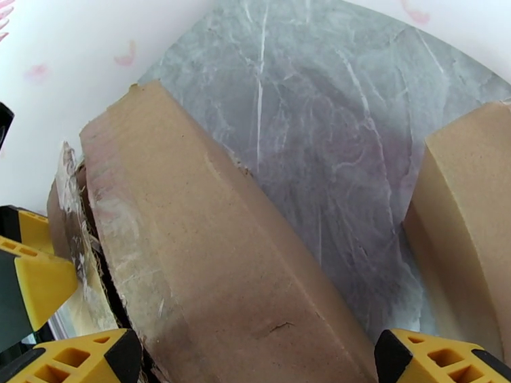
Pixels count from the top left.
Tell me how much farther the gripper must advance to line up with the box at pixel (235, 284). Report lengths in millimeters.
25 millimeters.
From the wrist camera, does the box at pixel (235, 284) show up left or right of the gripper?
Left.
